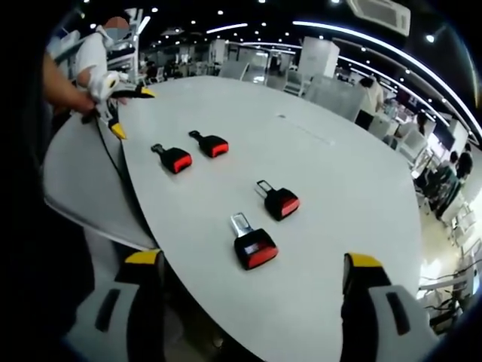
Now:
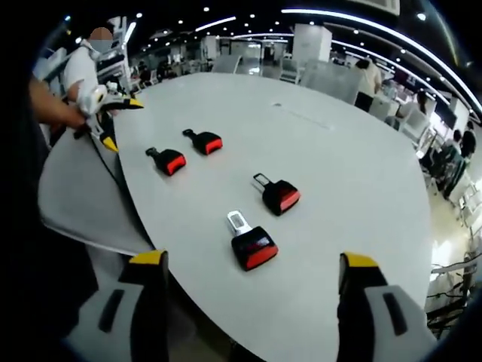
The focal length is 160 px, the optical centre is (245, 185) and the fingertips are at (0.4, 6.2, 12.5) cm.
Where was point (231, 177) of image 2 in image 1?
[235, 181]
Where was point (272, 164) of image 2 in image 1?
[274, 172]
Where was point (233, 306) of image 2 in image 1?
[234, 304]
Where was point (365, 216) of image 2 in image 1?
[360, 227]
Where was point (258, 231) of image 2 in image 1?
[260, 233]
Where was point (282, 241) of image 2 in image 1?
[282, 244]
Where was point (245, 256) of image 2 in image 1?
[247, 257]
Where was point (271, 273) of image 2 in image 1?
[271, 274]
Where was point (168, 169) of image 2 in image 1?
[174, 167]
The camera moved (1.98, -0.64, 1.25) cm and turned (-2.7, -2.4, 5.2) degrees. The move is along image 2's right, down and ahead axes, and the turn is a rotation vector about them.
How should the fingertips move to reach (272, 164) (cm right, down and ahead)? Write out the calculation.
Same point in image 1: (274, 172)
Lens distortion: small
Without the rotation = (274, 172) rotated by (2.7, 2.4, -5.2) degrees = (279, 161)
Parallax in x = 279 - 272 = 7 px, too small to triangulate
Estimated depth: about 33.6 cm
Right of the camera = (x - centre x) * depth / focal length = (272 - 245) * 33.6 / 160 = 5.7 cm
Down from the camera = (y - centre y) * depth / focal length = (164 - 185) * 33.6 / 160 = -4.4 cm
Offset = (right, down, depth) - fingertips = (5.7, -4.4, 33.6) - (0.4, 6.2, 12.5) = (5.3, -10.6, 21.1) cm
Between the fingers? no
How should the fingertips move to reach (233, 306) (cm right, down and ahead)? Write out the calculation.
Same point in image 1: (234, 304)
Lens distortion: too large to triangulate
Estimated depth: about 15.5 cm
Right of the camera: about -1.5 cm
Down from the camera: about 15.0 cm
Offset = (right, down, depth) - fingertips = (-1.5, 15.0, 15.5) - (0.4, 6.2, 12.5) = (-1.9, 8.8, 3.0) cm
Between the fingers? no
